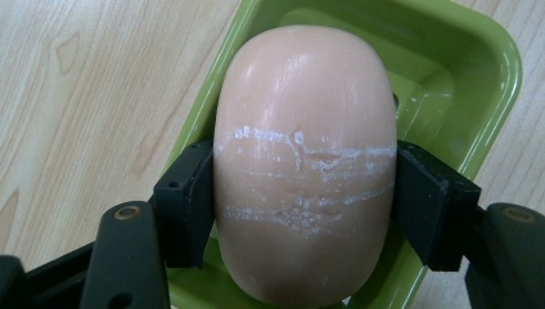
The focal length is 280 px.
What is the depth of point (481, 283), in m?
0.065
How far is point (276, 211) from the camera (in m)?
0.070
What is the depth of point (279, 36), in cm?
7.4
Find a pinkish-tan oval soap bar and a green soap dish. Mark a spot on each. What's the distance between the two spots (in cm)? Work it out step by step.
Pinkish-tan oval soap bar: pixel (305, 135), depth ~ 6.7 cm
Green soap dish: pixel (447, 52), depth ~ 9.6 cm
Gap across the image ~ 6.2 cm
Depth gap = 9.6 - 6.7 = 2.9 cm
Total distance = sqrt(gap across the image**2 + depth gap**2) = sqrt(6.2**2 + 2.9**2) = 6.8 cm
